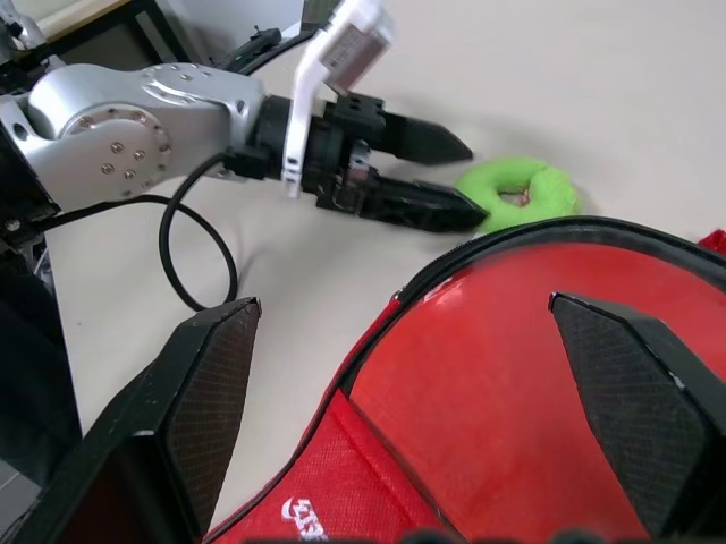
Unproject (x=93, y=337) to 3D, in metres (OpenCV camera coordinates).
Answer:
(-0.196, 0.048, 0.322)

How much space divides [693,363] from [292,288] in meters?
0.24

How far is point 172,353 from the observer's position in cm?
7.1

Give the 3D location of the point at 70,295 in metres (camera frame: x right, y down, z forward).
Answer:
(-0.241, 0.019, 0.366)

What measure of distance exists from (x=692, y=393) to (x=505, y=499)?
0.360 ft

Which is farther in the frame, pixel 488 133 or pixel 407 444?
pixel 488 133

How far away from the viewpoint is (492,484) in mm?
158

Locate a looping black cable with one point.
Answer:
(194, 243)

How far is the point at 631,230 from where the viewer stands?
0.20 m

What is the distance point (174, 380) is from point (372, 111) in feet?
0.73

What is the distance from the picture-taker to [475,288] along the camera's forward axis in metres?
0.21

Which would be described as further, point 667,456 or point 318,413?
point 318,413

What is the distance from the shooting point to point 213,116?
9.81 inches

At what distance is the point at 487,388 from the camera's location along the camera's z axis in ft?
0.60

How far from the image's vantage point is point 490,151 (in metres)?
0.31

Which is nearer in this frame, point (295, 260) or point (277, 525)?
point (277, 525)

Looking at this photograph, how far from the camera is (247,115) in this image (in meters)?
0.25

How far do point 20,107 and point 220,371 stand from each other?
22.7 centimetres
